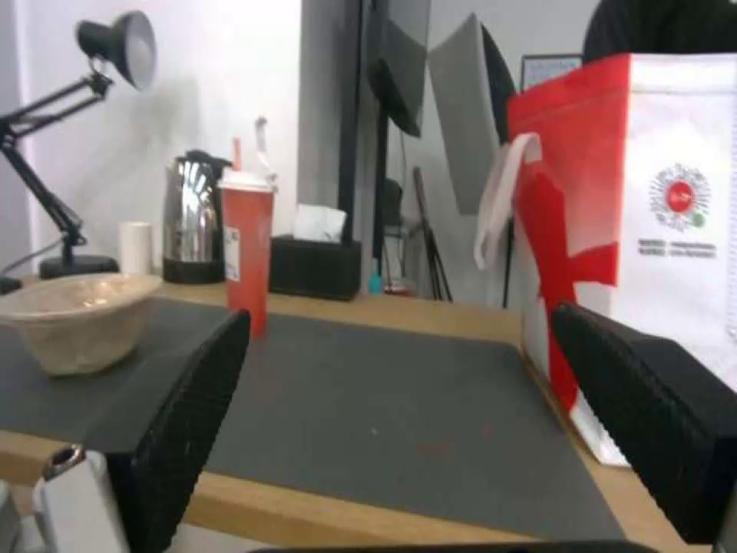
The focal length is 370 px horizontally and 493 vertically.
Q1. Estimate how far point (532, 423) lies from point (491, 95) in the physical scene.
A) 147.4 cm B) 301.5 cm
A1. A)

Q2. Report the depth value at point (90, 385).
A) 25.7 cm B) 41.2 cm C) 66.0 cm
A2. B)

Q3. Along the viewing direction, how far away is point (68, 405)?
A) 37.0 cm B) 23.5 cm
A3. A)

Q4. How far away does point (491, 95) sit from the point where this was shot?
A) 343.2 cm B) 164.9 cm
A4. B)

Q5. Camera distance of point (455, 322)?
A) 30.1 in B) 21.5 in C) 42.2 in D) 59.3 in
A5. A)

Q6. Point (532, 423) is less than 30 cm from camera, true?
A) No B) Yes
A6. A)

